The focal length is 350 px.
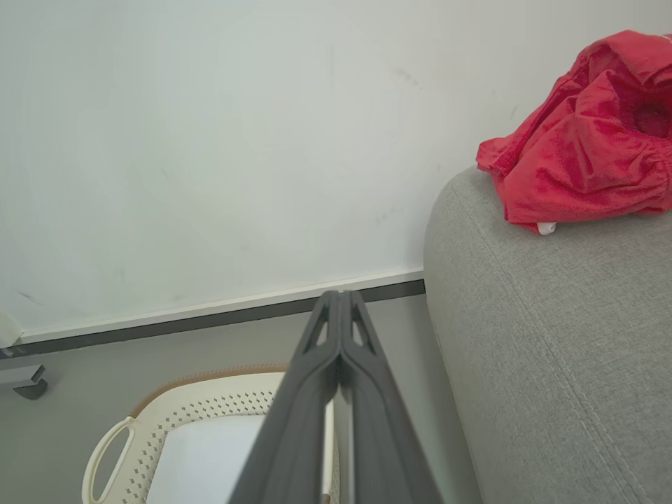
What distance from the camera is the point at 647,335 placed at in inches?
7.26

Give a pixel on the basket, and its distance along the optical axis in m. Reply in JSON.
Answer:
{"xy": [178, 412], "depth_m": 0.506}

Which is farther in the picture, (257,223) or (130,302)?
(130,302)

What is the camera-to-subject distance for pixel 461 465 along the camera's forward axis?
445 mm

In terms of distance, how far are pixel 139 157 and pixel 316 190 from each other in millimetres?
304

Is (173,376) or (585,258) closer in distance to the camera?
(585,258)

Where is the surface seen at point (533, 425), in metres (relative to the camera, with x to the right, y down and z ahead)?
(0.127, 0.112, 0.205)

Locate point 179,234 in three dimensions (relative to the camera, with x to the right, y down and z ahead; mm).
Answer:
(-307, -34, 679)

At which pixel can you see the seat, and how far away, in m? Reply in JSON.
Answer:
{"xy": [598, 350], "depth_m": 0.195}

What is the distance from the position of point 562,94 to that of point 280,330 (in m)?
0.65

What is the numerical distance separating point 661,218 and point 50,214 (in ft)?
2.95

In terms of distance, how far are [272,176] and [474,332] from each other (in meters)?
0.44

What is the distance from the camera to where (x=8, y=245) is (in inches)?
27.71

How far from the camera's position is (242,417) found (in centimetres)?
52.2

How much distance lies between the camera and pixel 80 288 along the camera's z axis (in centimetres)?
76.0

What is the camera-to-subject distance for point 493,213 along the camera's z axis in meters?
0.34

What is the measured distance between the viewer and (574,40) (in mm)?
481

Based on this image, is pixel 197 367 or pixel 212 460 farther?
pixel 197 367

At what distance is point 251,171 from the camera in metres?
0.60
